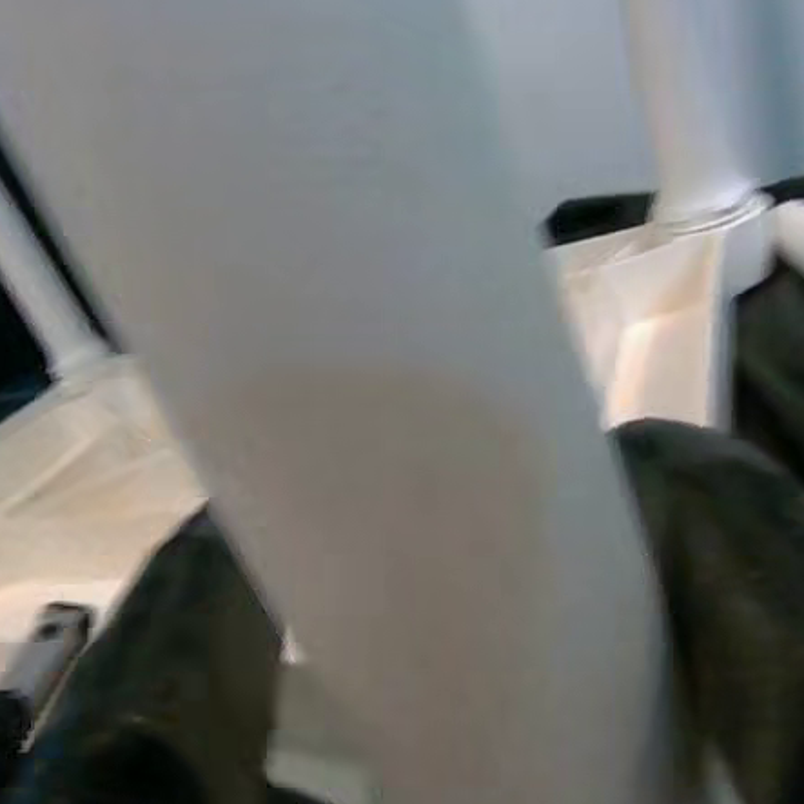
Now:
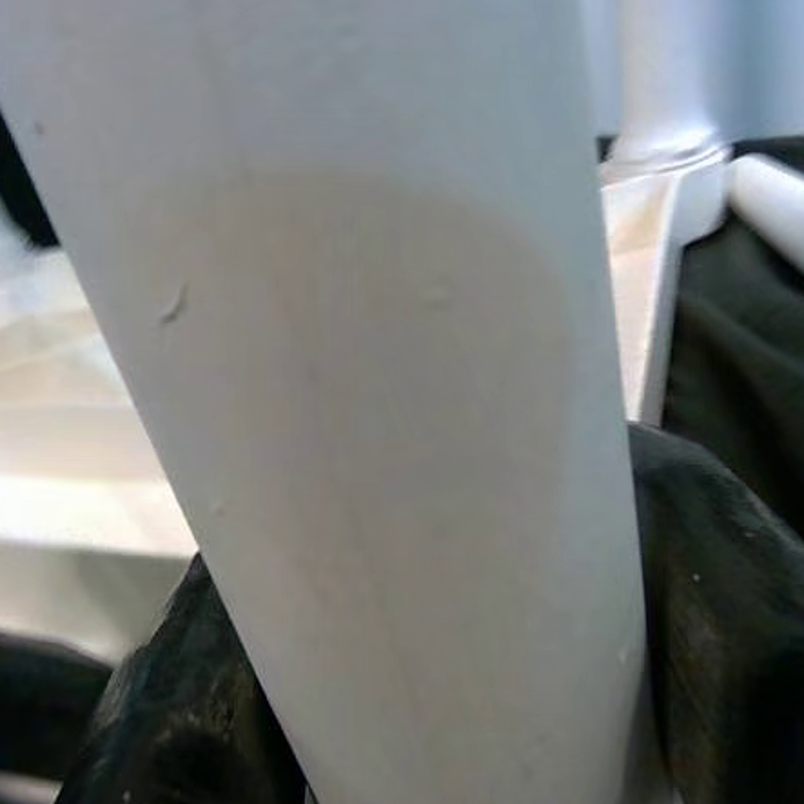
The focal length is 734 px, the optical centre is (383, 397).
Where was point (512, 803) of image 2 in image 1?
out of view
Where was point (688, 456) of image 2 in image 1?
on the gripper
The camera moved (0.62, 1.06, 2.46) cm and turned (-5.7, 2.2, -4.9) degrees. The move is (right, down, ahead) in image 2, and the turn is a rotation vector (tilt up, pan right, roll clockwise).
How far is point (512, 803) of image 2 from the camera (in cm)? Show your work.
Match in image 1: out of view, so can't triangulate
Depth by eye: about 6.0 cm
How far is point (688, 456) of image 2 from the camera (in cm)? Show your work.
Match in image 1: it moves with the camera, so can't triangulate
Depth by eye: about 7.1 cm
